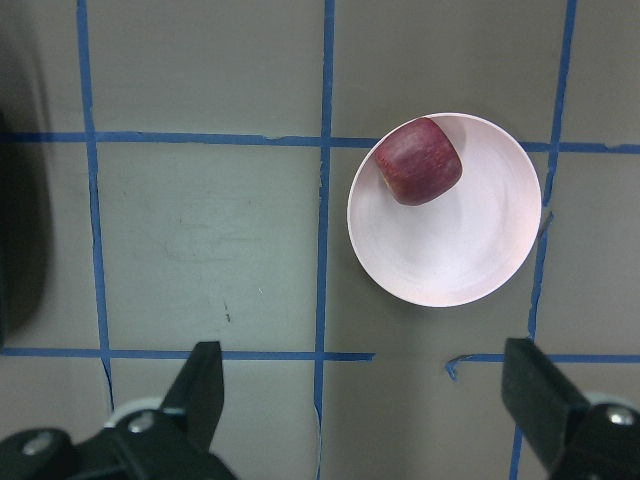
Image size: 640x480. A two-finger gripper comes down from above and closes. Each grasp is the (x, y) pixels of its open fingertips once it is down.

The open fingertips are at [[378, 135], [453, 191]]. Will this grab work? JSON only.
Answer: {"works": true}

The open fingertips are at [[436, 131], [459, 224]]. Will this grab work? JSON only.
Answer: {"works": false, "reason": "finger_hits_object"}

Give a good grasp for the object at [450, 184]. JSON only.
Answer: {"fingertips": [[374, 186], [456, 139]]}

